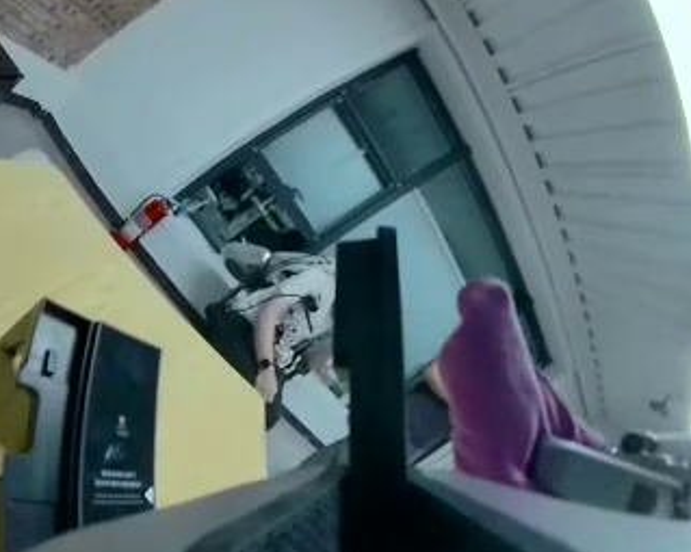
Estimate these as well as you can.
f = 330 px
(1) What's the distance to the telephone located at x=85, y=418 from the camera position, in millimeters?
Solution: It's 182mm away.
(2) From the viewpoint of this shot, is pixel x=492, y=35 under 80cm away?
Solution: no
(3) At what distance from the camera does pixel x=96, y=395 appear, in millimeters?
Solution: Somewhere near 198mm.
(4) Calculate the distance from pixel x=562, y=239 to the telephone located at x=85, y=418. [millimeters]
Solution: Roughly 3173mm.
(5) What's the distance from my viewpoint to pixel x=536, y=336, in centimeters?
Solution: It's 320.4cm away.
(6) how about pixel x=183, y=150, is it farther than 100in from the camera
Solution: no
